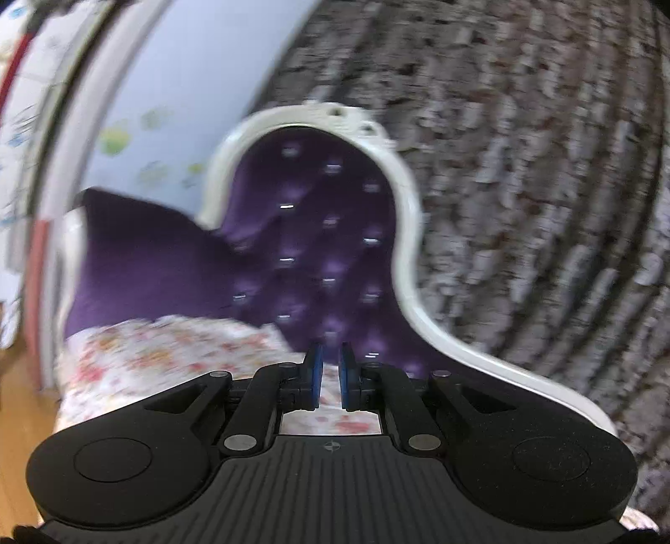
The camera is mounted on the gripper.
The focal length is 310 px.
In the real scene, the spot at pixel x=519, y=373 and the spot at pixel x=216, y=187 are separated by 75.1 centimeters, point to point.
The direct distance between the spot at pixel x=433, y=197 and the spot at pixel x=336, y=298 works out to 31.9 centimeters.
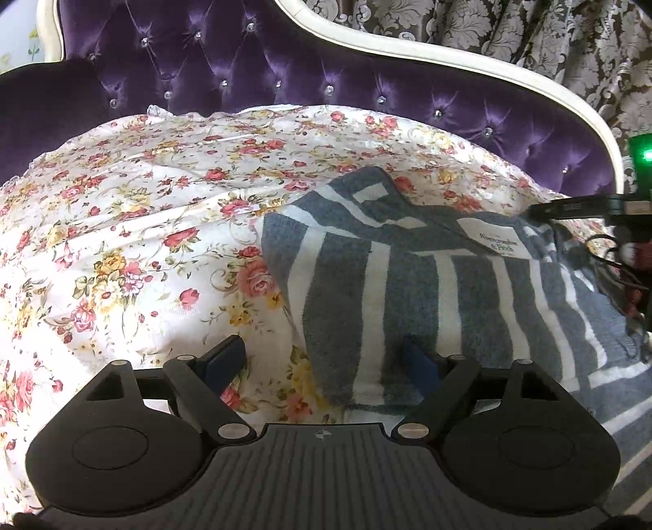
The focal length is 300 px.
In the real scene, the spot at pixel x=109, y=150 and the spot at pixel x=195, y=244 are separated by 26.5 centimeters, point to point.
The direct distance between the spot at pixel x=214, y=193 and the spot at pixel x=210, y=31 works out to 39.5 centimeters.
